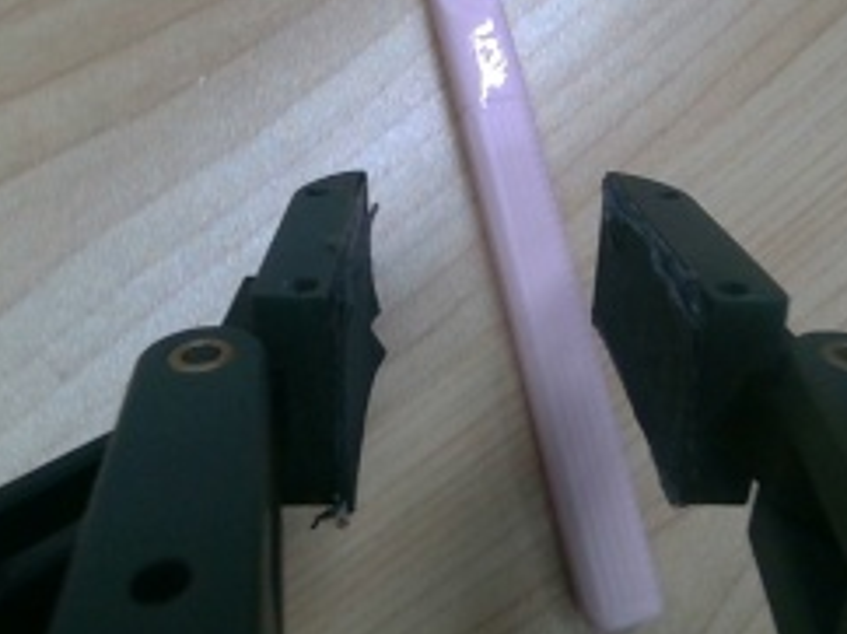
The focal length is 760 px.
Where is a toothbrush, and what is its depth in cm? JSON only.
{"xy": [603, 541], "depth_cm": 12.3}
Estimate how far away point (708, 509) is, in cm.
12.9
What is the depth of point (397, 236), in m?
0.133
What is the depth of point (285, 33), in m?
0.138
